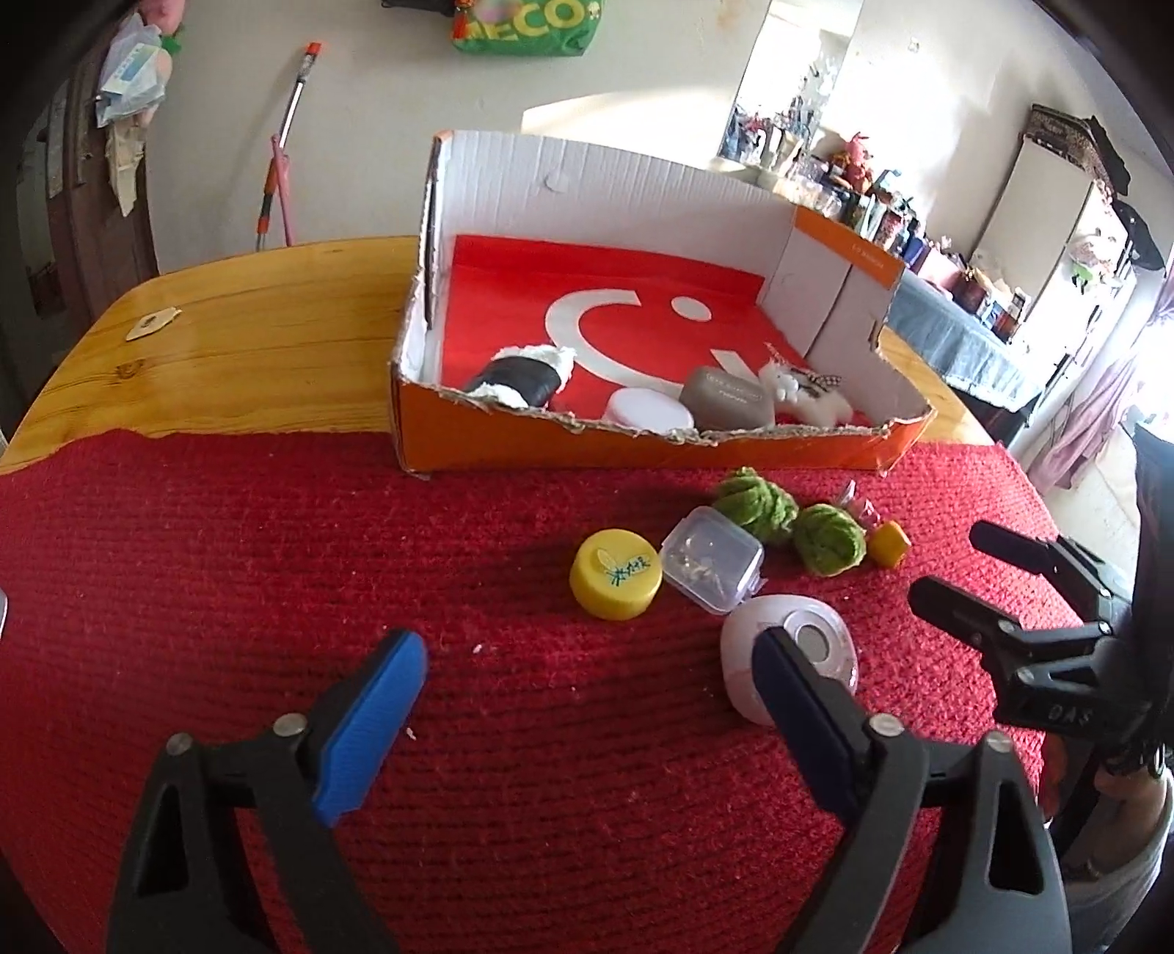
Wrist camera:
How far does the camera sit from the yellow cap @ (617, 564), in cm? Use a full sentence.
The z-distance from the camera to the yellow cap @ (617, 564) is 14.9 cm.
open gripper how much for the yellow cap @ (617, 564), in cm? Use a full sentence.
Measured across, the yellow cap @ (617, 564) comes to 2.8 cm.
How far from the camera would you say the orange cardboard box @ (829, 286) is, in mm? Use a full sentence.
The range from the camera to the orange cardboard box @ (829, 286) is 274 mm.
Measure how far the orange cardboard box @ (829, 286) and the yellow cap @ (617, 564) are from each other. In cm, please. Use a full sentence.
Measured in 3D, the distance from the orange cardboard box @ (829, 286) to the yellow cap @ (617, 564) is 28.3 cm.
